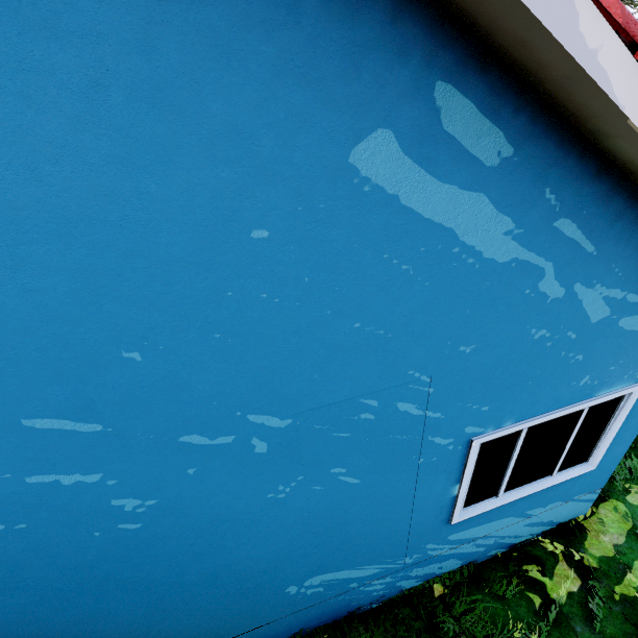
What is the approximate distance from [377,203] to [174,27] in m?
1.01

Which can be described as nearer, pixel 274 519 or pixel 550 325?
pixel 550 325

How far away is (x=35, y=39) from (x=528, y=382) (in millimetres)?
3441

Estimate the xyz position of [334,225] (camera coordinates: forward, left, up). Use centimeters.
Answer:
(160, -7, 45)

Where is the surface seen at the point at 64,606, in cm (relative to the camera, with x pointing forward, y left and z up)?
(246, 187, -210)

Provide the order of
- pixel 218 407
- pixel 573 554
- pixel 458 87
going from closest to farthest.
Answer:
pixel 458 87 < pixel 218 407 < pixel 573 554

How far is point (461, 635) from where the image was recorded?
400cm

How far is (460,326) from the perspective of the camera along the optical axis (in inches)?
87.1

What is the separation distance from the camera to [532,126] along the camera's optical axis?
165 centimetres

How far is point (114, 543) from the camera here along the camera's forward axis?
89.9 inches

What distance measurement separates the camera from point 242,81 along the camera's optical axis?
1.22 meters

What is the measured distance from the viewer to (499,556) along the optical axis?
464cm

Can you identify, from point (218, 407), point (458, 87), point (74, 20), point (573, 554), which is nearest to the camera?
point (74, 20)

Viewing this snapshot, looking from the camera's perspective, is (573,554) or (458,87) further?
(573,554)

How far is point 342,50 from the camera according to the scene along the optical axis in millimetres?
1262

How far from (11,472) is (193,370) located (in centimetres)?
110

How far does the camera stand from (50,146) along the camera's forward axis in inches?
45.4

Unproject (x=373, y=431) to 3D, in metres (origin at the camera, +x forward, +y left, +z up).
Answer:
(2.50, -0.41, -0.83)

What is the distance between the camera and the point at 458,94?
1467 millimetres

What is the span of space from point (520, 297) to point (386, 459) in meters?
1.59

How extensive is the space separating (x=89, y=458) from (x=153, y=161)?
1.64 meters

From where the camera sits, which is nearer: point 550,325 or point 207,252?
point 207,252

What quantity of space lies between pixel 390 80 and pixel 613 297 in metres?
2.41
